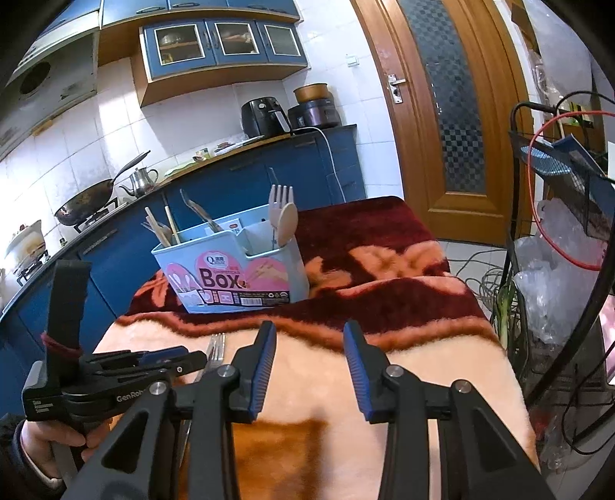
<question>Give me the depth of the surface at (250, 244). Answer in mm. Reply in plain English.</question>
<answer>The surface at (250, 244) is at a depth of 303 millimeters.</answer>
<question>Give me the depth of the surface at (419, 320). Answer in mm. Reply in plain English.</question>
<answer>The surface at (419, 320) is at a depth of 199 millimeters.</answer>
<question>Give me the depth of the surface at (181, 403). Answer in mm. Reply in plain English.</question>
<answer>The surface at (181, 403) is at a depth of 64 millimeters.</answer>
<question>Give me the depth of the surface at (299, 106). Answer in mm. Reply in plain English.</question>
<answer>The surface at (299, 106) is at a depth of 1229 millimeters.</answer>
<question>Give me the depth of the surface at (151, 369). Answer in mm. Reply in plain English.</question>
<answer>The surface at (151, 369) is at a depth of 132 millimeters.</answer>
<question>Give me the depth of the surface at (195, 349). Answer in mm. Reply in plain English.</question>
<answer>The surface at (195, 349) is at a depth of 241 millimeters.</answer>
